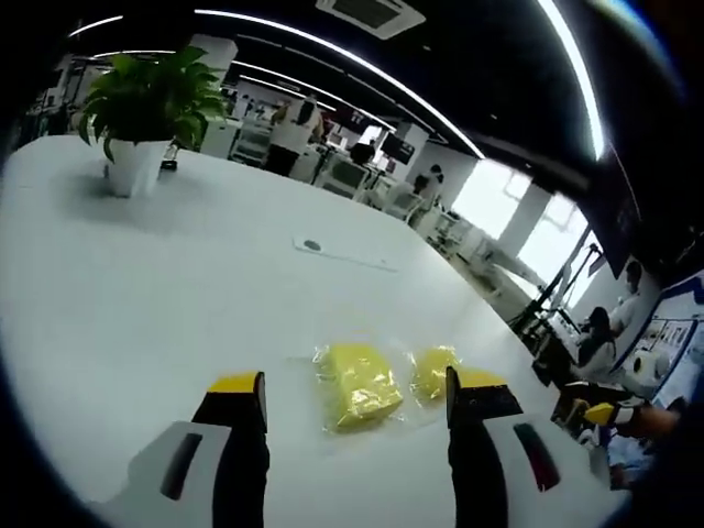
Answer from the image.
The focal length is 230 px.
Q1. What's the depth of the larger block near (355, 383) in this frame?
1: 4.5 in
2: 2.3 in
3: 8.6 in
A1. 3: 8.6 in

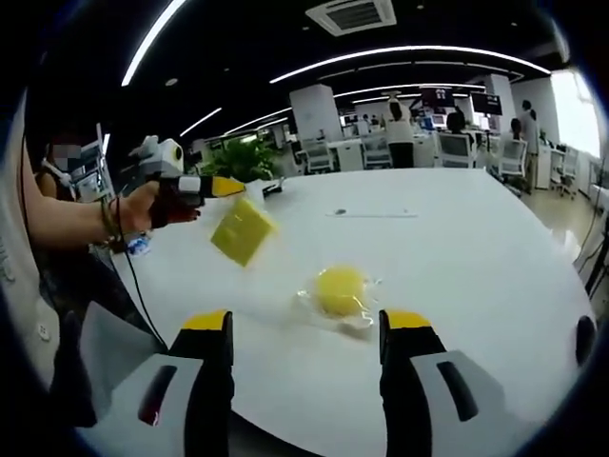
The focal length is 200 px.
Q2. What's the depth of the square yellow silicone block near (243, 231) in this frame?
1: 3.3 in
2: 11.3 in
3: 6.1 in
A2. 2: 11.3 in

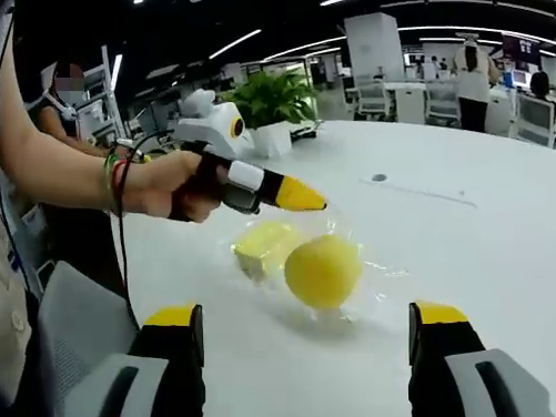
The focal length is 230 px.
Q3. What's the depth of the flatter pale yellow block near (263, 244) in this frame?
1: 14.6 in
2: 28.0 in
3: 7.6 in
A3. 1: 14.6 in

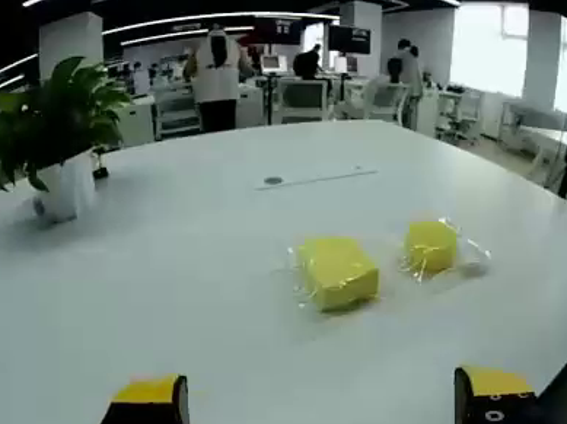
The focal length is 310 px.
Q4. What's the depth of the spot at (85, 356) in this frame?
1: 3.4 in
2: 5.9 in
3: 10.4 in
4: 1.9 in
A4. 3: 10.4 in

